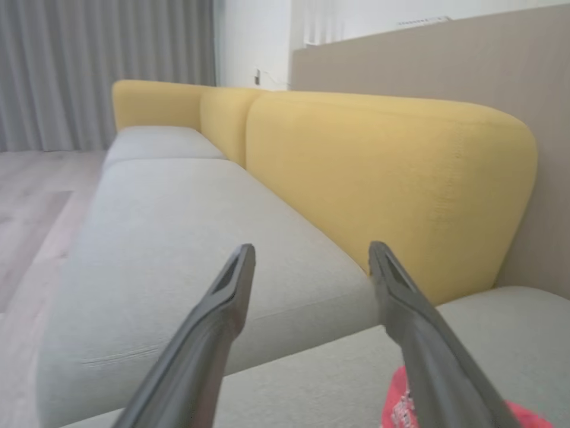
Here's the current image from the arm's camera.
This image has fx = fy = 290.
* **straight-line distance the surface at (139, 175) to the surface at (122, 38):** 256.0cm.
* **the surface at (323, 60) camera range:** 132.3cm.
* **camera-to-surface at (101, 78) distance:** 288.5cm.
* **depth reading for the surface at (509, 291):** 52.1cm.
